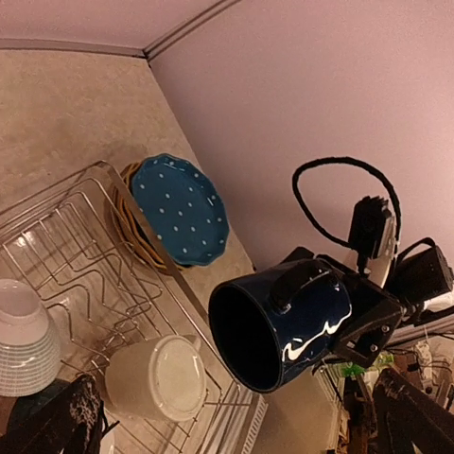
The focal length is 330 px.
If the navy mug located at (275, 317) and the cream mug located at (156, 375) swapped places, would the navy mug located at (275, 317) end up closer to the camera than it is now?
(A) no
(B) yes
(A)
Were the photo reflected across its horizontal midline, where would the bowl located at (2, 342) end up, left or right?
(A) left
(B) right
(A)
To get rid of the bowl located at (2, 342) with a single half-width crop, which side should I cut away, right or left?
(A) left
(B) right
(A)
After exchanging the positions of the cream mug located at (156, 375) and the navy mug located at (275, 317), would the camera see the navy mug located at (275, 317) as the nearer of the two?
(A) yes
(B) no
(B)
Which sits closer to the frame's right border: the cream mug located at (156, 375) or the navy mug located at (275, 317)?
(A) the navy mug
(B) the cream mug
(A)
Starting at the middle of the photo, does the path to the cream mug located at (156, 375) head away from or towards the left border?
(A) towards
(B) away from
(A)
